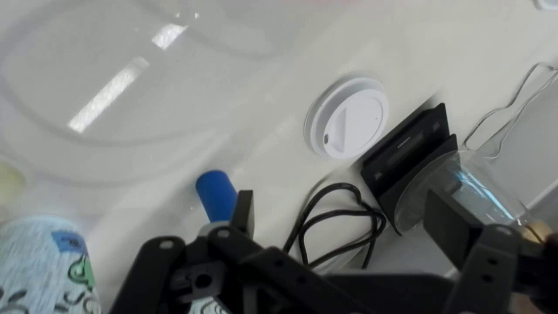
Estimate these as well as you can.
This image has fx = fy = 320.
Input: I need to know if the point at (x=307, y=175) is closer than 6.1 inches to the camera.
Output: No.
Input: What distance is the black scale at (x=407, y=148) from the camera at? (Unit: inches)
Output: 14.5 inches.
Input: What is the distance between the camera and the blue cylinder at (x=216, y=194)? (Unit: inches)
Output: 10.0 inches.
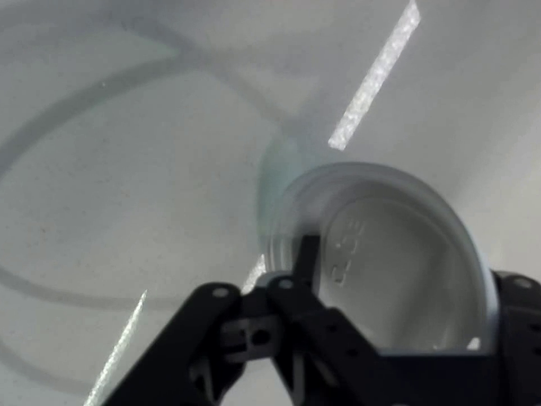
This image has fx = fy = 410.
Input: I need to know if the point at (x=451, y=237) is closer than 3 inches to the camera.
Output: No.
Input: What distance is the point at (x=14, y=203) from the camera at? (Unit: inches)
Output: 5.8 inches.
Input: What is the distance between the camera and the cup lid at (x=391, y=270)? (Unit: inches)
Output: 6.5 inches.
